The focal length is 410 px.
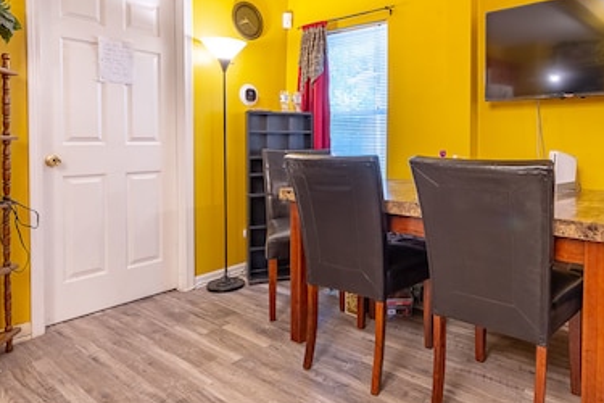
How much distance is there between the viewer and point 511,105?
233 cm

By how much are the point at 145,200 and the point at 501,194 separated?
247cm

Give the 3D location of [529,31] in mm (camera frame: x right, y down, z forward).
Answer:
(1296, -969, 2058)

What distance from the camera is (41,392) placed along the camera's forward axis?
2068 mm

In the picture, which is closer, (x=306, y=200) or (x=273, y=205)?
(x=306, y=200)

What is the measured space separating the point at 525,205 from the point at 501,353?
3.87 ft

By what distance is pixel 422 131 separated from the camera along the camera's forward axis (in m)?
2.79

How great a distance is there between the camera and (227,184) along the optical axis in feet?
11.1

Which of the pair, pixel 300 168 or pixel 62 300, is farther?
pixel 62 300

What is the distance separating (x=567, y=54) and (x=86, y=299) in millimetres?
3152

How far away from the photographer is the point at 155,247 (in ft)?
10.3

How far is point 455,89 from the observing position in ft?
8.27

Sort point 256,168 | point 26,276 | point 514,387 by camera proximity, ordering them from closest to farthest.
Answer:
point 514,387
point 26,276
point 256,168

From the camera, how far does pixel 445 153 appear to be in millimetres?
2641

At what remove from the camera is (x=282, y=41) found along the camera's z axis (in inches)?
141

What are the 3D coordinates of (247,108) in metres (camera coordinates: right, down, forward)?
(-0.42, -0.77, 3.39)

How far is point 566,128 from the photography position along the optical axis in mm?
2100

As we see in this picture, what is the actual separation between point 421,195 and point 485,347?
3.55 feet

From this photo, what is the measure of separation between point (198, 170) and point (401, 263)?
1877 mm

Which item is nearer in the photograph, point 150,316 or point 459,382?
point 459,382

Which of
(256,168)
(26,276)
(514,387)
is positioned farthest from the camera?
(256,168)

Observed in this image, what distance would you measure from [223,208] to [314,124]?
0.97m

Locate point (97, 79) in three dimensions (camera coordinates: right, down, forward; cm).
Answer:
(-123, -77, 271)
